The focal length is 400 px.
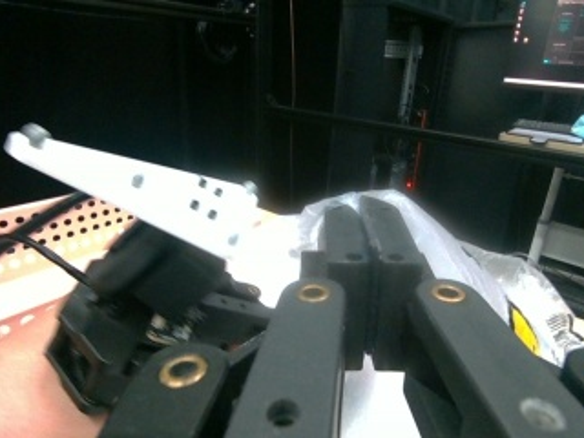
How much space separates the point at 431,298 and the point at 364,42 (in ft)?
5.02

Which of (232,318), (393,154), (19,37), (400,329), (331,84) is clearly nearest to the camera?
(400,329)

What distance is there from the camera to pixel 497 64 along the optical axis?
66.82 inches

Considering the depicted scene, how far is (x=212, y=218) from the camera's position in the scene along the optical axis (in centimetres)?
15.4

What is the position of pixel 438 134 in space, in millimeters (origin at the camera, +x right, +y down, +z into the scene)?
(403, -232, 1053)

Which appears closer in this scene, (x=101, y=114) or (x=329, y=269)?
(x=329, y=269)

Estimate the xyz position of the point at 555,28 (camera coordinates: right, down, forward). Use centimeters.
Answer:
(88.2, -63.9, 124.5)

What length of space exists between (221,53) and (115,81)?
1.311ft

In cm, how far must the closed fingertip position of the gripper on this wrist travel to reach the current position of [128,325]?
10.0

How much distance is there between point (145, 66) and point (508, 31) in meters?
1.47

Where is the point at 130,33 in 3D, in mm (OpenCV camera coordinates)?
(-462, -535, 1182)

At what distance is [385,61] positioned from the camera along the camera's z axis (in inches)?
77.60

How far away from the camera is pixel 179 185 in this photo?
0.15 m

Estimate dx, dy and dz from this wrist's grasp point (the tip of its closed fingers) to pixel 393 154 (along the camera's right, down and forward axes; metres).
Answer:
(0.513, -0.344, 1.923)

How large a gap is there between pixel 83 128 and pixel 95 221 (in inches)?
30.75

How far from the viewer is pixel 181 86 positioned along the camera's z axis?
135.8 centimetres

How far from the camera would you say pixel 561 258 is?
4.710 ft

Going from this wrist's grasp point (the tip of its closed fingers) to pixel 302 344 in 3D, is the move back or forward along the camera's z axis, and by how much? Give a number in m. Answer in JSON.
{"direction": "back", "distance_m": 0.053}

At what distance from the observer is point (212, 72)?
56.37 inches

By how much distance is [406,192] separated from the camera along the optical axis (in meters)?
2.08

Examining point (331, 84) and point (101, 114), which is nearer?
point (101, 114)

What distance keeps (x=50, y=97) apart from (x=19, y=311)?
99.6cm

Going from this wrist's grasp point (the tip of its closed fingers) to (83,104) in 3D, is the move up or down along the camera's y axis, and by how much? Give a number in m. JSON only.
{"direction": "up", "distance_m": 0.323}

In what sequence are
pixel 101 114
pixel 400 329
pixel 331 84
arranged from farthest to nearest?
pixel 331 84, pixel 101 114, pixel 400 329

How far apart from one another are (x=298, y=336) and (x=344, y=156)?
153.2 centimetres

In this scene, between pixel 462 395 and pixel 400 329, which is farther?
pixel 400 329

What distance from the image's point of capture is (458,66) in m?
1.82
